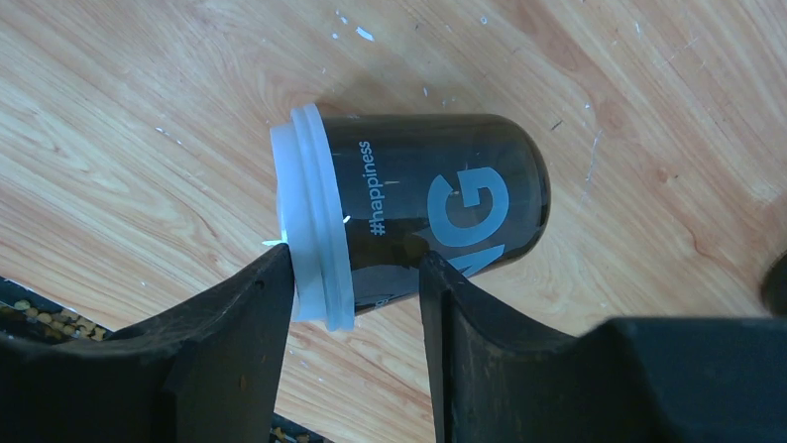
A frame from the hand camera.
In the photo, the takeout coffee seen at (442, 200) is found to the right of the gripper.
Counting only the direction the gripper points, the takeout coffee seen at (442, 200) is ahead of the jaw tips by 1.1 cm.
